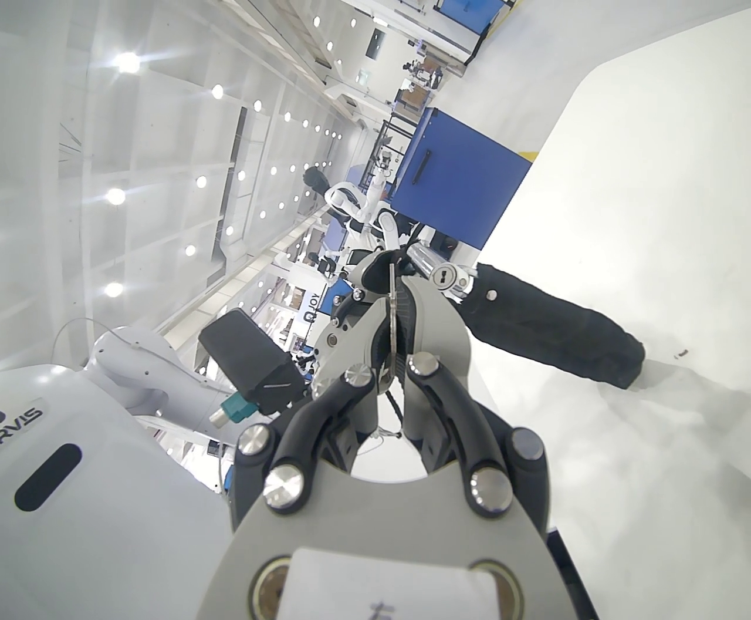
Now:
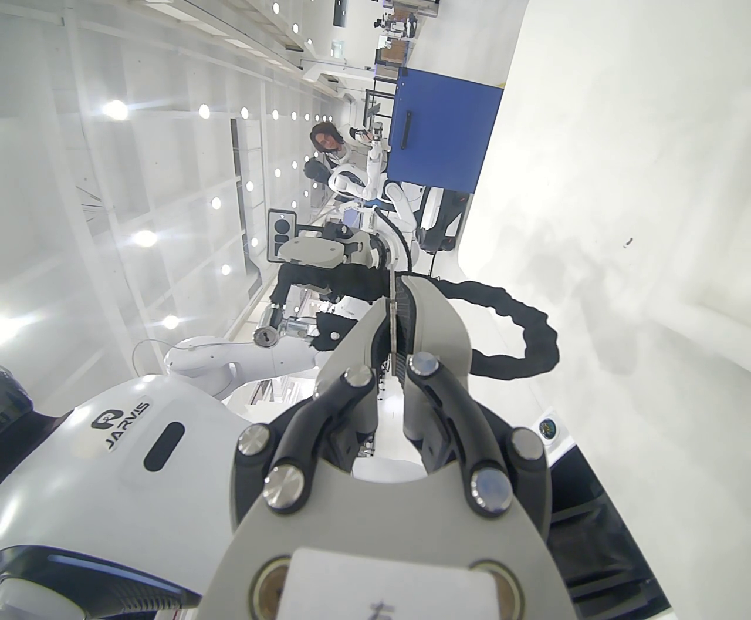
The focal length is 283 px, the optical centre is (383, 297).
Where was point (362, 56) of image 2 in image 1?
[384, 90]
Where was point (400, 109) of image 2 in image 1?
[420, 145]
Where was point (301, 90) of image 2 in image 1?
[319, 103]
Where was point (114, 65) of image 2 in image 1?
[140, 16]
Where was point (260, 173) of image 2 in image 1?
[256, 166]
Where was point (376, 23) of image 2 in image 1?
[406, 66]
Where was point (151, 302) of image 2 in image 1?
[99, 264]
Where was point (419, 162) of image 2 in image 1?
[424, 202]
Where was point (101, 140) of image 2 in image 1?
[101, 84]
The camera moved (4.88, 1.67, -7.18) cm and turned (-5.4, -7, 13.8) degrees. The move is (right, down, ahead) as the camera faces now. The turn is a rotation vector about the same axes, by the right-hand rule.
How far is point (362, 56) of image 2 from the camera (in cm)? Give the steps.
Same point in image 1: (384, 90)
Lens distortion: too large to triangulate
Estimated depth ~ 581.0 cm
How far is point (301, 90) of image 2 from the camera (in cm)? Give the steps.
Same point in image 1: (319, 103)
Lens distortion: small
With the camera's turn undone = (319, 103) rotated by (5.4, 7, -13.8) degrees = (302, 86)
Disparity in y = 86 - 90 = -4 px, too small to triangulate
Estimated depth ~ 619.7 cm
